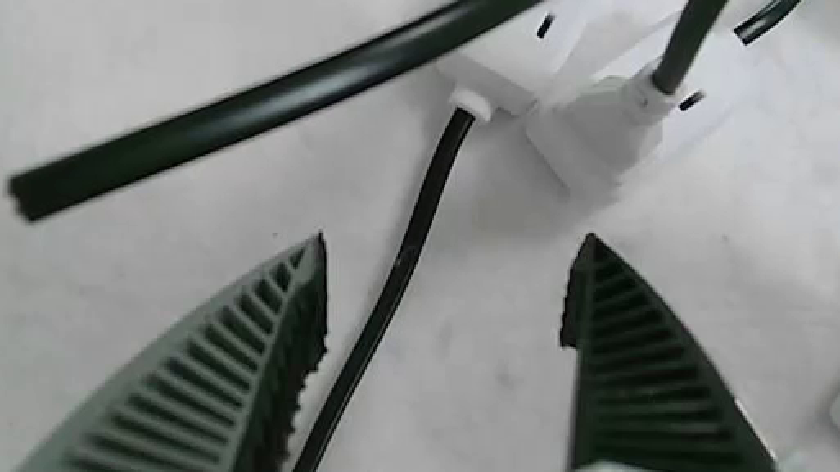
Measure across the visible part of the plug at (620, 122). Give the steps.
Physical size ≈ 6.1 cm
Edge pixels: (553, 168), (740, 42)
Size in the image = √((740 - 553)² + (168 - 42)²) = 225 px
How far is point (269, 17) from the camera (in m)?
0.211
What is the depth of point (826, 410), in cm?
18.6
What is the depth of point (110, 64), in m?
0.206
